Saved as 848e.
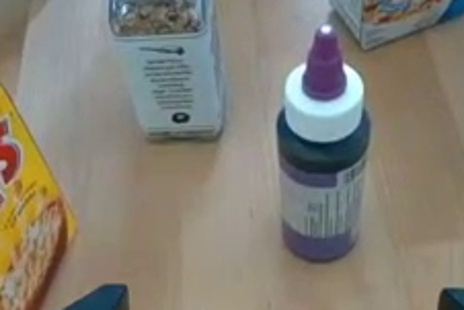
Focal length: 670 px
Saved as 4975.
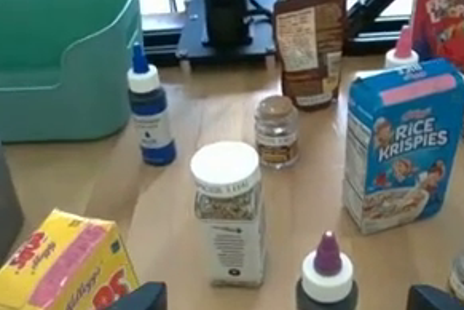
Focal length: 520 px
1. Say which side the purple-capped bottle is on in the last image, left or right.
right
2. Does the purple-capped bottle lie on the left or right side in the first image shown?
right
